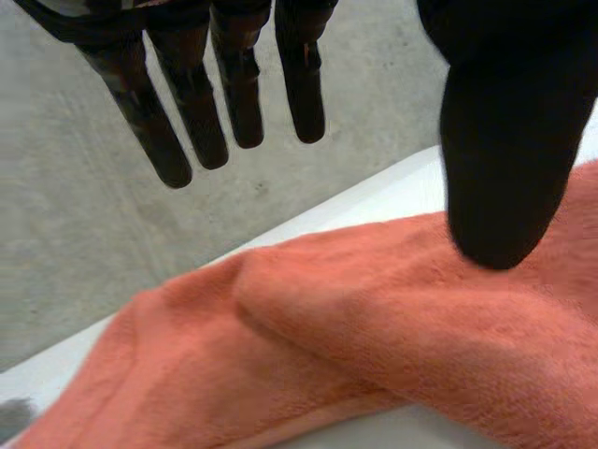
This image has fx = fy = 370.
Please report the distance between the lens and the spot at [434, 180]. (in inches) Approximately 19.1 in
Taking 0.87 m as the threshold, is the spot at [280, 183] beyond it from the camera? No
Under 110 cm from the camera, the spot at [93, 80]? Yes
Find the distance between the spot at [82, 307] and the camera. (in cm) Approximately 49.1 cm
